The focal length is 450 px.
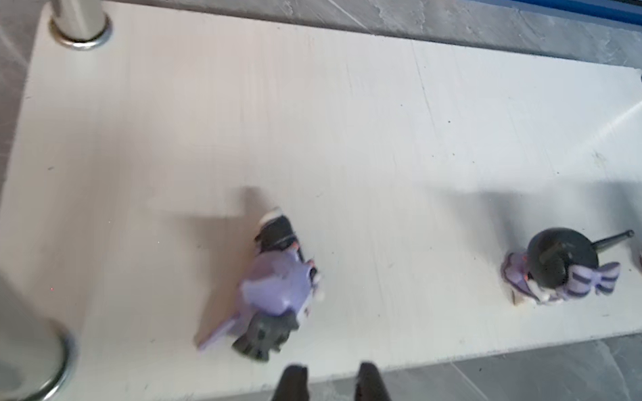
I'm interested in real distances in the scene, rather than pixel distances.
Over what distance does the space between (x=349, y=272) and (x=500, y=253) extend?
98mm

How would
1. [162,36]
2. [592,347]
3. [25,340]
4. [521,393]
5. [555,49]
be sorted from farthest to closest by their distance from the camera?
[555,49], [592,347], [521,393], [162,36], [25,340]

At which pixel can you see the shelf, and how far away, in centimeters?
[400,125], 28.8 centimeters

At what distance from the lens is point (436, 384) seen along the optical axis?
30.5 cm

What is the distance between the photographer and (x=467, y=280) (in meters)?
0.262

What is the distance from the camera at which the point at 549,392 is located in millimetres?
327

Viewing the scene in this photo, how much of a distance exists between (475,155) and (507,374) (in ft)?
0.459

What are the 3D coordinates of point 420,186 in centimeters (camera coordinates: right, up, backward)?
(6.0, 1.0, -27.6)

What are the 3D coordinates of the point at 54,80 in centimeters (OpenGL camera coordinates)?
(-13.6, 5.9, -23.0)

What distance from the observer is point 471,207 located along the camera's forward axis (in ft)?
0.924

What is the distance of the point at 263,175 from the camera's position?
247 millimetres

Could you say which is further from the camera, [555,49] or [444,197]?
[555,49]

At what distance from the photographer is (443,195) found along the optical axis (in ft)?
0.913

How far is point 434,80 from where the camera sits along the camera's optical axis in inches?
12.27

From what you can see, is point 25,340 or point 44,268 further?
point 44,268

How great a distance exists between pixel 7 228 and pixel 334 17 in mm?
295

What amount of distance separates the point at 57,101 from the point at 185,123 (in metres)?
0.062

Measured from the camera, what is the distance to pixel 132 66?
0.246m
